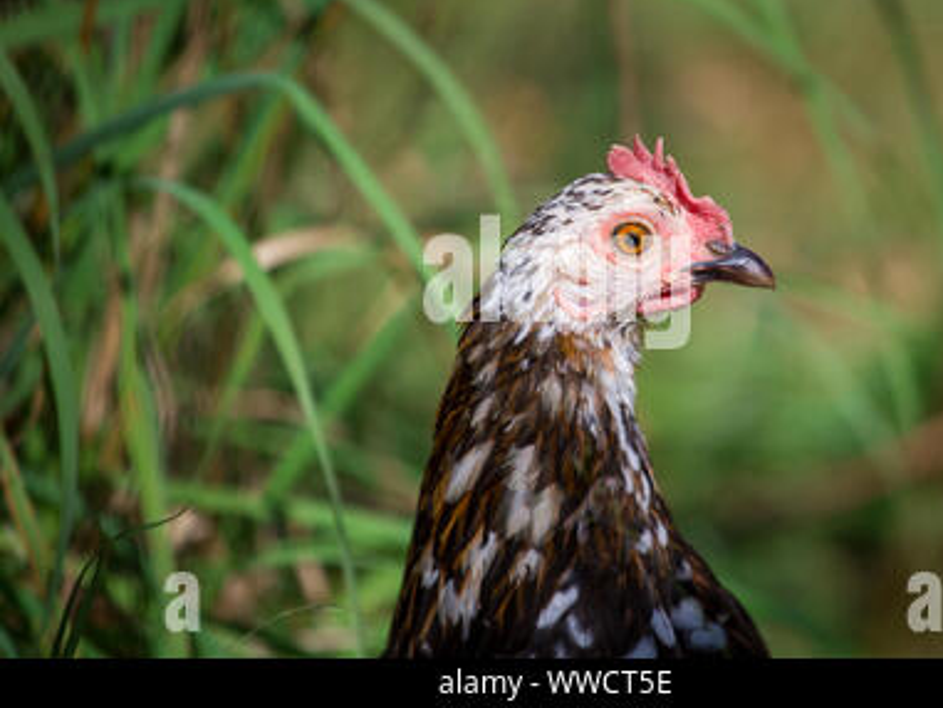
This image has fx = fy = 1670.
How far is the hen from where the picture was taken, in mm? About 462 millimetres.
